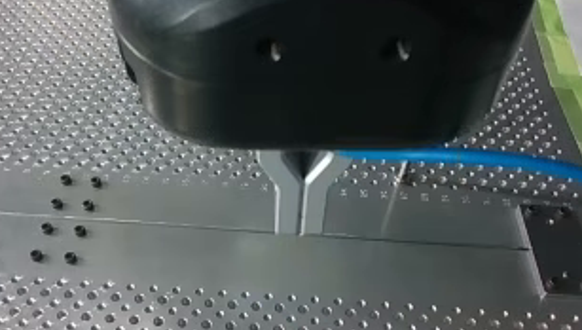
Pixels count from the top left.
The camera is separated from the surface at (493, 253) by 0.540 meters.
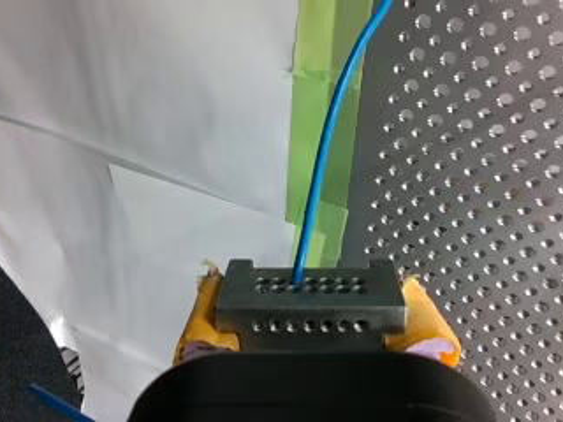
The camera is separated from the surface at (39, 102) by 0.510 meters.
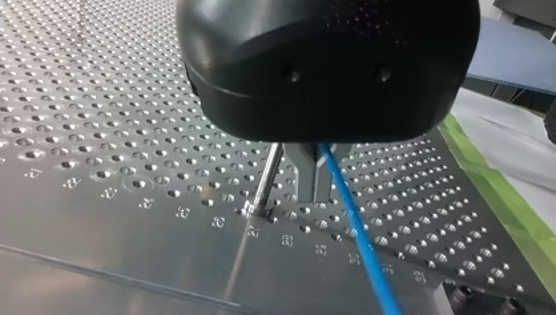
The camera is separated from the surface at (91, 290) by 0.163 meters.
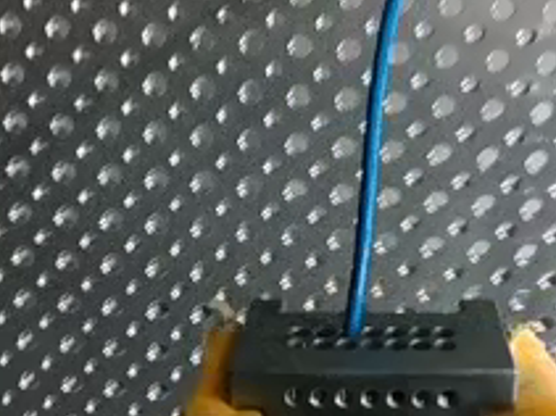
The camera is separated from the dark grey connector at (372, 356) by 0.125 meters.
